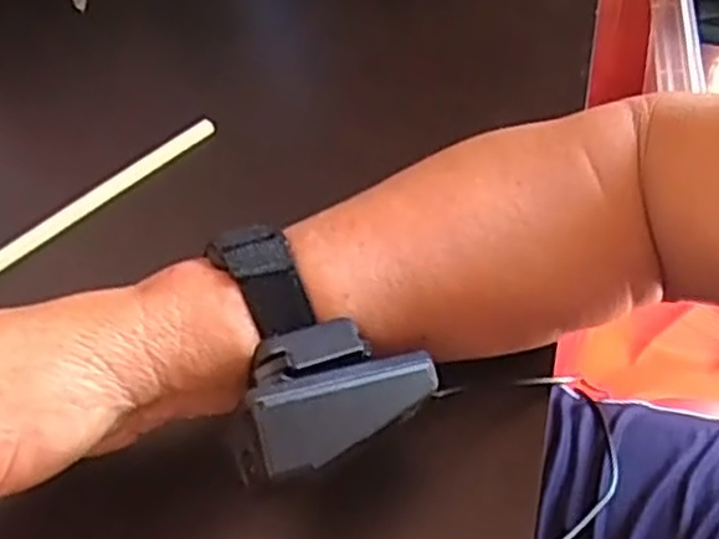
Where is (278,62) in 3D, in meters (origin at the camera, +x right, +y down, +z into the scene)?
(-0.047, -0.122, 0.494)

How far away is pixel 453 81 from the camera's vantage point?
0.468 m

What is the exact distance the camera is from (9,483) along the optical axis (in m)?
0.257

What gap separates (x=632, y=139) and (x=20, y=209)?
40.5 centimetres

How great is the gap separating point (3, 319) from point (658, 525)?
37.1 cm

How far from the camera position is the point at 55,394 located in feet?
0.851

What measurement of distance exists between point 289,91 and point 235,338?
252 mm

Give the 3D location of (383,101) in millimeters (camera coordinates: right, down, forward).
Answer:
(14, -99, 485)

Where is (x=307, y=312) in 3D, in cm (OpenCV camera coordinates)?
(-1.7, 1.4, 28.8)

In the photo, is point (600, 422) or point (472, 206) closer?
point (472, 206)

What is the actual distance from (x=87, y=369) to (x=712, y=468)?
372 mm

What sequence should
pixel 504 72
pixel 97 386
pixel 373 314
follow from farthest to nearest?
1. pixel 504 72
2. pixel 373 314
3. pixel 97 386

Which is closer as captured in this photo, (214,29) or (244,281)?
(244,281)

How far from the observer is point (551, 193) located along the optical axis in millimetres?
307

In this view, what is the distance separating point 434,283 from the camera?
0.300m

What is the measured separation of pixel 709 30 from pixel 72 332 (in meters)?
0.616

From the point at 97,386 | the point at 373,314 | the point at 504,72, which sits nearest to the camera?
the point at 97,386

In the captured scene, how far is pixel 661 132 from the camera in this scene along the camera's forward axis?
0.308 m

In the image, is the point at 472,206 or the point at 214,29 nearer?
the point at 472,206

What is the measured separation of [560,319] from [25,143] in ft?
1.230

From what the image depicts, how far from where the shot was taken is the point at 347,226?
30.6 cm

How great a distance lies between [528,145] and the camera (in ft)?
1.043

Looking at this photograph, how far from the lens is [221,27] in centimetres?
50.1
